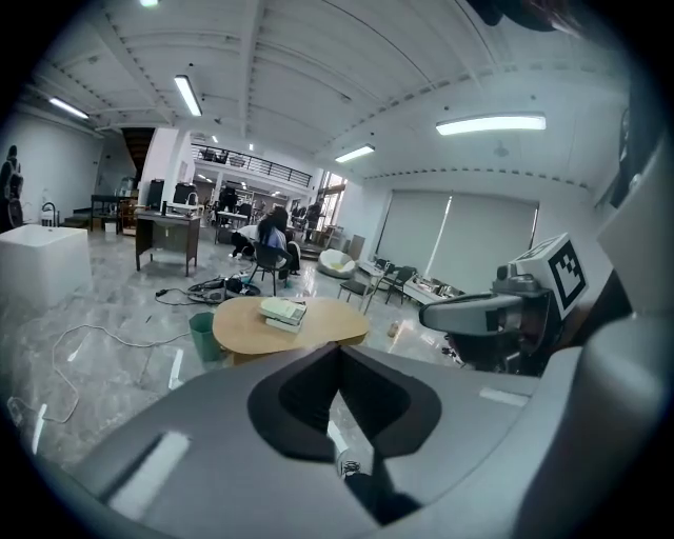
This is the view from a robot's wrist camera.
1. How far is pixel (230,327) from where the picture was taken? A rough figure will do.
Somewhere near 68 centimeters.
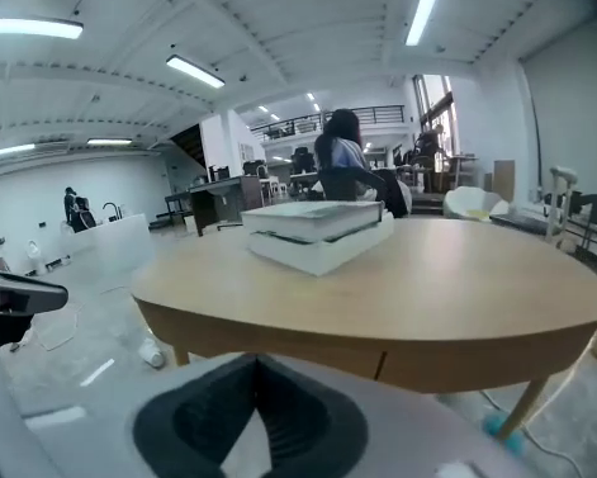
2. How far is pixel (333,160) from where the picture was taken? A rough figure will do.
Somewhere near 126 centimeters.
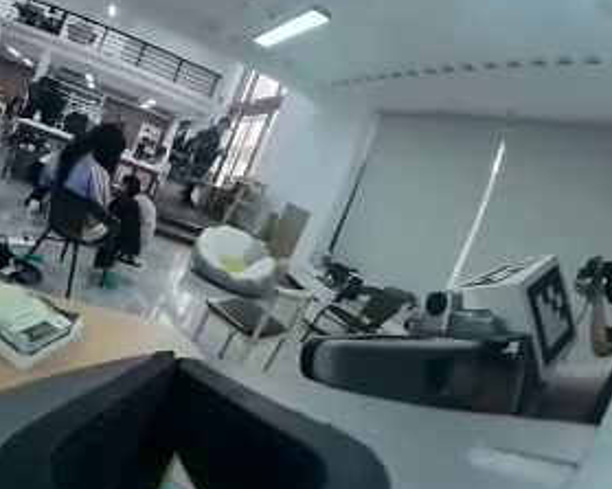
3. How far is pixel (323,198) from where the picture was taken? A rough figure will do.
Somewhere near 468 centimeters.
